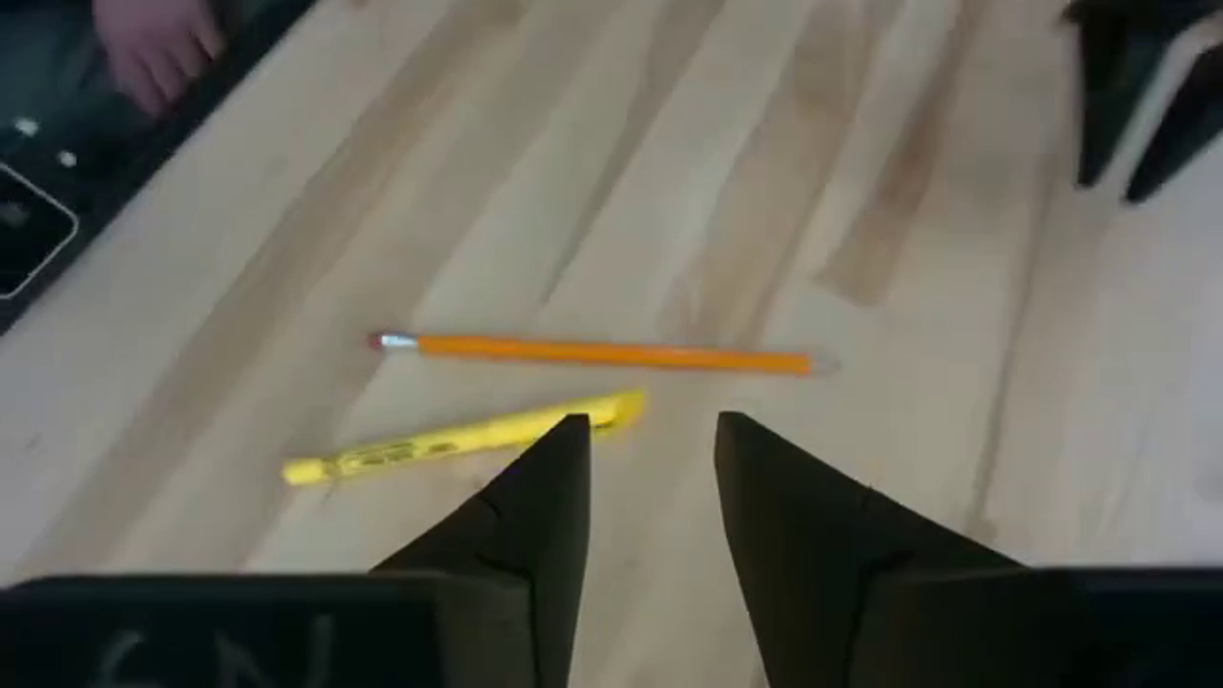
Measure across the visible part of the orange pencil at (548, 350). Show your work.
True span ≈ 17.7 cm
Edge pixels: (369, 341), (810, 365)
Span in the image = √((810 - 369)² + (365 - 341)²) = 442 px
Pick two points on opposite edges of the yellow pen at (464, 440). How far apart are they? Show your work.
True span ≈ 13.4 cm
Edge pixels: (283, 473), (642, 408)
Span in the image = √((642 - 283)² + (473 - 408)²) = 365 px
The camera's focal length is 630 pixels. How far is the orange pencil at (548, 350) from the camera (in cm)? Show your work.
Distance from the camera = focal length × true span / span in the image = 630 × 17.7 / 442 = 25.2 cm
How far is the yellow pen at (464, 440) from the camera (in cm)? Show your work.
Distance from the camera = focal length × true span / span in the image = 630 × 13.4 / 365 = 23.1 cm
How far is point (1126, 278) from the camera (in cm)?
27.9
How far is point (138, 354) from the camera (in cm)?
24.2
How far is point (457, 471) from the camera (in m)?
0.232
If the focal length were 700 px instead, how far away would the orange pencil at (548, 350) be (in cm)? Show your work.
Distance from the camera = focal length × true span / span in the image = 700 × 17.7 / 442 = 28.0 cm
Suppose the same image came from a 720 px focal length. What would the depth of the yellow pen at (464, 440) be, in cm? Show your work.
Distance from the camera = focal length × true span / span in the image = 720 × 13.4 / 365 = 26.4 cm
